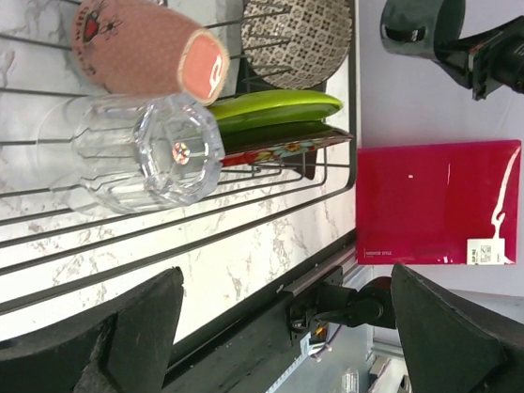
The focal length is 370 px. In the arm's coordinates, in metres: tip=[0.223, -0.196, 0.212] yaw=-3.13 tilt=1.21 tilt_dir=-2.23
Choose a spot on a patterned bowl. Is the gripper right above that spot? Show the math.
Patterned bowl: pixel (296, 47)
Spot straight below the gripper: (39, 246)
Offset right in the image ≈ 0.214 m
Offset up in the image ≈ 0.193 m
Image right, in the arm's axes = (cos(yaw), sin(yaw)) = (cos(-3.13), sin(-3.13)) = (-1.000, -0.012)
Image up, in the arm's axes = (-sin(yaw), cos(yaw)) = (0.012, -1.000)
Move = offset right × image right + offset up × image up = 0.214 × (-1.000, -0.012) + 0.193 × (0.012, -1.000) = (-0.212, -0.196) m
New position = tip + move = (0.223, -0.196) + (-0.212, -0.196) = (0.011, -0.392) m
Length of the move = √((-0.212)² + (-0.196)²) = 0.289 m
Lined up (within 0.02 m)? 0.289 ≥ 0.02, so no
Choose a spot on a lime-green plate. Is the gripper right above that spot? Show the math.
Lime-green plate: pixel (275, 107)
Spot straight below the gripper: (39, 246)
Offset right in the image ≈ 0.108 m
Offset up in the image ≈ 0.101 m
Image right, in the arm's axes = (cos(yaw), sin(yaw)) = (cos(-3.13), sin(-3.13)) = (-1.000, -0.012)
Image up, in the arm's axes = (-sin(yaw), cos(yaw)) = (0.012, -1.000)
Move = offset right × image right + offset up × image up = 0.108 × (-1.000, -0.012) + 0.101 × (0.012, -1.000) = (-0.107, -0.102) m
New position = tip + move = (0.223, -0.196) + (-0.107, -0.102) = (0.116, -0.298) m
Length of the move = √((-0.107)² + (-0.102)²) = 0.148 m
Lined up (within 0.02 m)? 0.148 ≥ 0.02, so no
